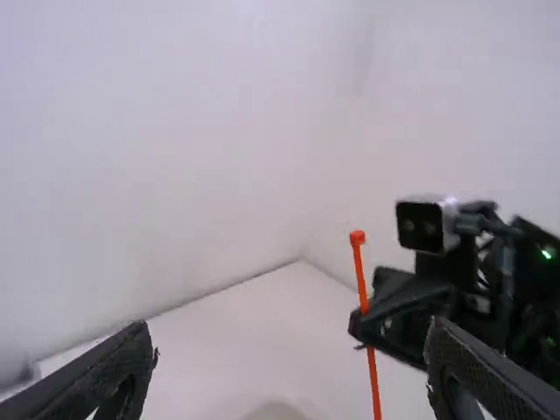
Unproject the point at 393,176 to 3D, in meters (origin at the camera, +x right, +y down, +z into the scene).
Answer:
(0.298, -0.104, 0.961)

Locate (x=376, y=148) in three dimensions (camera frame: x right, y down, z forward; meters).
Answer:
(0.256, -0.187, 0.980)

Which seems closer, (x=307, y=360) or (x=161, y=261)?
(x=161, y=261)

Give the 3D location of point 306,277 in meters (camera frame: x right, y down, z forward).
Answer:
(0.056, 0.190, 1.006)

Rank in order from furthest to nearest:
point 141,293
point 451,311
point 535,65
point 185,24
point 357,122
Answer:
point 357,122, point 535,65, point 141,293, point 185,24, point 451,311

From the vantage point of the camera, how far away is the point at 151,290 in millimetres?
629

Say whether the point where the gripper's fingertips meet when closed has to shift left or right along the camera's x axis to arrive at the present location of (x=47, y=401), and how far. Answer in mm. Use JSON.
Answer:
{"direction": "left", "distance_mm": 40}

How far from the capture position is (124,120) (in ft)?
1.48

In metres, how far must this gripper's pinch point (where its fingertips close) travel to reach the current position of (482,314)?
0.20

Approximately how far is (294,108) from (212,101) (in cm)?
23.7

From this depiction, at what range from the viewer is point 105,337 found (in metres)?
0.56

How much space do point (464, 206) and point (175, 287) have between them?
1.885 ft

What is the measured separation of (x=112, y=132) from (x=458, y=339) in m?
0.47

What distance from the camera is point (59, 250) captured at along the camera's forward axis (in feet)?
1.49

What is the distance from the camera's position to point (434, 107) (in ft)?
2.92

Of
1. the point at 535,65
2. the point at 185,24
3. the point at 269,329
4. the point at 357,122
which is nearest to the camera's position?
the point at 185,24

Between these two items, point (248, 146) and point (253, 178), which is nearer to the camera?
point (248, 146)

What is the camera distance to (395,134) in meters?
0.95

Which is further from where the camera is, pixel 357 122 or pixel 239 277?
pixel 357 122

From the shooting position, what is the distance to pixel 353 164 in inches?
40.22

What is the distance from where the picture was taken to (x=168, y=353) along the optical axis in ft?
1.85

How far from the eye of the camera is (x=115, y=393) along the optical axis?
0.08 meters

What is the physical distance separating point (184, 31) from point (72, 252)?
0.34 m

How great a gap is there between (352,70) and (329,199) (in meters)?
0.38

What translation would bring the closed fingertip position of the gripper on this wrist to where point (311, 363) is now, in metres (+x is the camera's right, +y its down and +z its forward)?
(0.047, 0.259, 0.569)

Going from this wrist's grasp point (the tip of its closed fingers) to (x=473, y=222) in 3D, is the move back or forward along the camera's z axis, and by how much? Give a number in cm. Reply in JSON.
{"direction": "forward", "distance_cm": 15.1}

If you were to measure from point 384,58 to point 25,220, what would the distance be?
91.4cm
